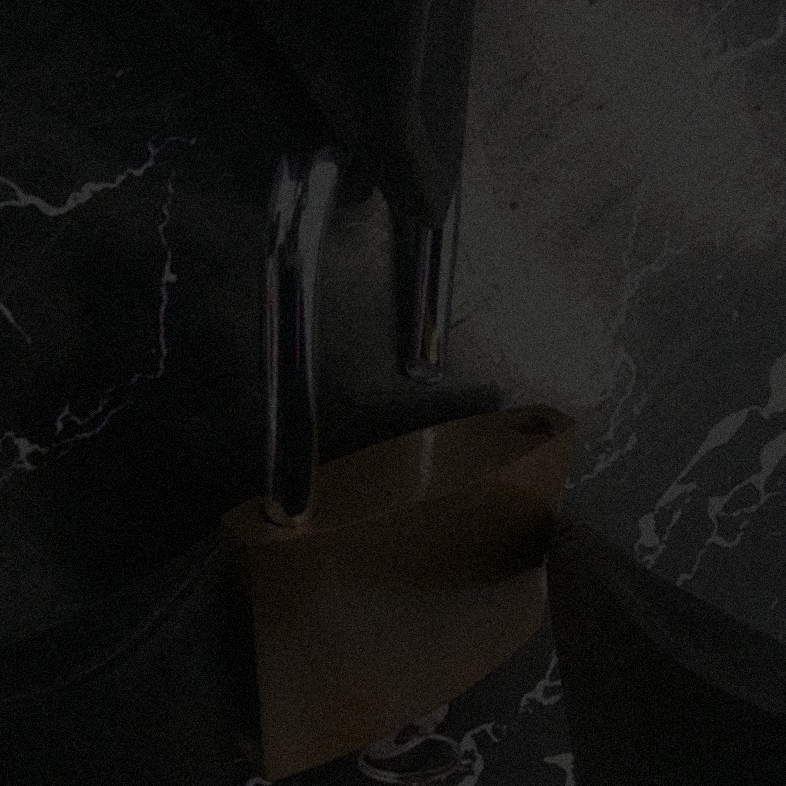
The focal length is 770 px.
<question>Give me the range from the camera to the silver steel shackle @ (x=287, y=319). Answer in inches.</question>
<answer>The z-distance from the camera to the silver steel shackle @ (x=287, y=319) is 4.0 inches.</answer>
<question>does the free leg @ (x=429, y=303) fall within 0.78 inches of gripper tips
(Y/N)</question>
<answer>N.</answer>
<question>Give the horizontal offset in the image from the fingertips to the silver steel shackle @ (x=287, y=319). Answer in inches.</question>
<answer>The side-to-side move that centers the gripper on the silver steel shackle @ (x=287, y=319) is 0.4 inches left.</answer>
